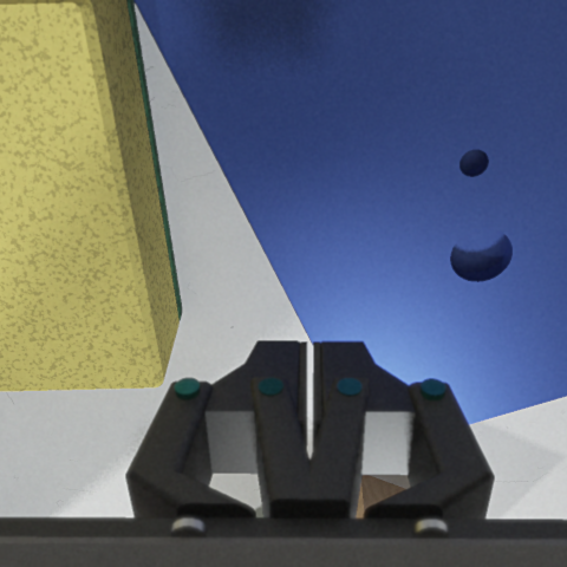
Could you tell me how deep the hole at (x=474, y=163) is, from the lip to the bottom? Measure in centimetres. 0.4
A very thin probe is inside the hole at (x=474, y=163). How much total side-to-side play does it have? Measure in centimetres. 0.7
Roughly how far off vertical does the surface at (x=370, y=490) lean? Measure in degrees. 0
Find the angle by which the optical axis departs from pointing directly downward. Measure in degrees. 33
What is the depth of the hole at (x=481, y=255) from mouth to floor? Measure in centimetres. 0.5
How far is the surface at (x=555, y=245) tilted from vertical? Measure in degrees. 90
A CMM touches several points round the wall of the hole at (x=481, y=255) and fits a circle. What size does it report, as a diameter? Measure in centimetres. 1.7
